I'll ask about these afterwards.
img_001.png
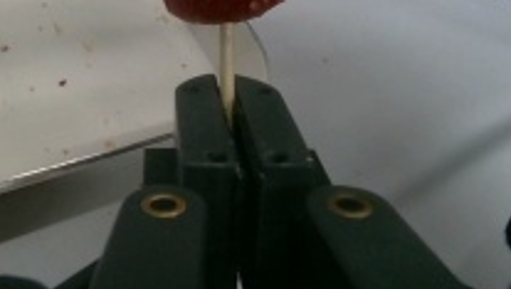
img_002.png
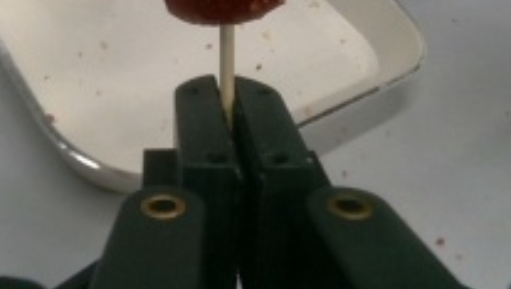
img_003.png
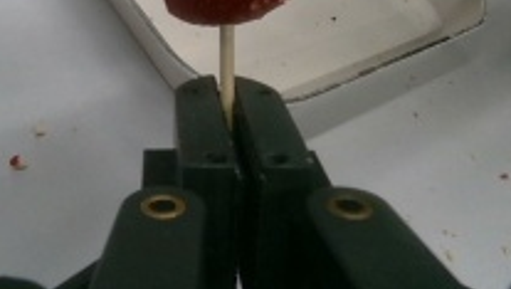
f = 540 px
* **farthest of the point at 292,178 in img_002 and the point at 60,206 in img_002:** the point at 60,206 in img_002
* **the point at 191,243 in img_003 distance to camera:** 62mm
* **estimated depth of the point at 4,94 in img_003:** 133mm
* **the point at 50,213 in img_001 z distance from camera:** 124mm
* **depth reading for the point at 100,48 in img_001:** 158mm
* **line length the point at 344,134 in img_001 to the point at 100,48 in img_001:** 100mm
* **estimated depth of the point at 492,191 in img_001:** 249mm
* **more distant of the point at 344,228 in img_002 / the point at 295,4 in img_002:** the point at 295,4 in img_002
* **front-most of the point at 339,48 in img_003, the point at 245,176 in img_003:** the point at 245,176 in img_003
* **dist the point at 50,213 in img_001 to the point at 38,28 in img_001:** 58mm
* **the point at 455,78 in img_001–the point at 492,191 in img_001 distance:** 72mm
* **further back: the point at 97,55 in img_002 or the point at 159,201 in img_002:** the point at 97,55 in img_002
